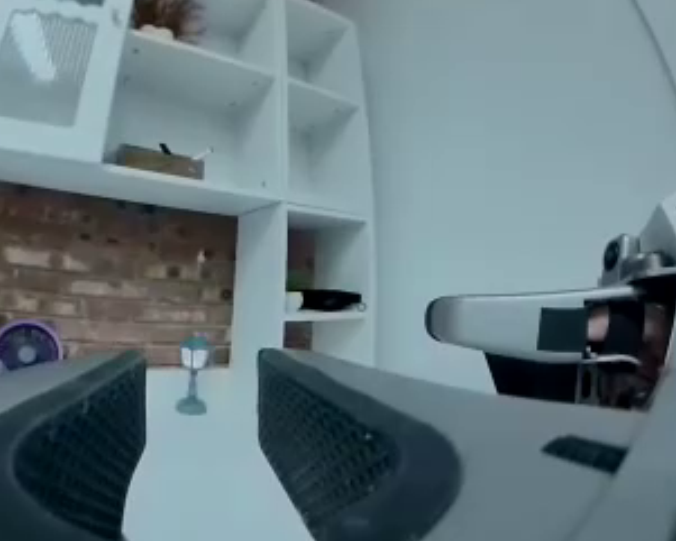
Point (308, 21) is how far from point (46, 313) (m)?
Somewhere around 1.149 m.
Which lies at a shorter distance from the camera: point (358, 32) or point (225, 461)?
Point (225, 461) is closer.
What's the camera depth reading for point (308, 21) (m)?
Its depth is about 0.904 m.
